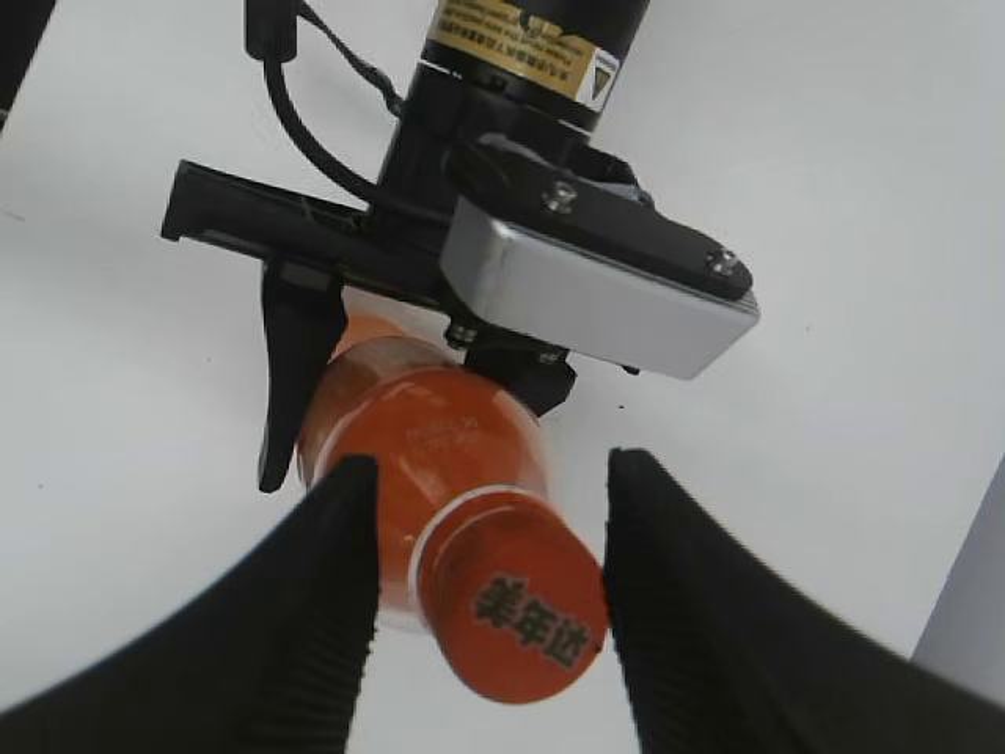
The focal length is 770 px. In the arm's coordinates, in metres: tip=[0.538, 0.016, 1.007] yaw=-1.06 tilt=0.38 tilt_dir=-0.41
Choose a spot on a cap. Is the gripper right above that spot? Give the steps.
Cap: at (528, 621)
Going straight down, the gripper lands at: (476, 483)
Offset right in the picture ≈ 0.003 m
Offset up in the picture ≈ -0.018 m
Picture right, in the arm's axes = (cos(yaw), sin(yaw)) = (cos(-1.06), sin(-1.06)) = (0.489, -0.872)
Picture up, in the arm's axes = (-sin(yaw), cos(yaw)) = (0.872, 0.489)
Move = offset right × picture right + offset up × picture up = 0.003 × (0.489, -0.872) + (-0.018) × (0.872, 0.489) = (-0.014, -0.011) m
New position = tip + move = (0.538, 0.016) + (-0.014, -0.011) = (0.524, 0.005) m
Length of the move = √((-0.014)² + (-0.011)²) = 0.018 m
Lined up (within 0.02 m)? 0.018 < 0.02, so yes
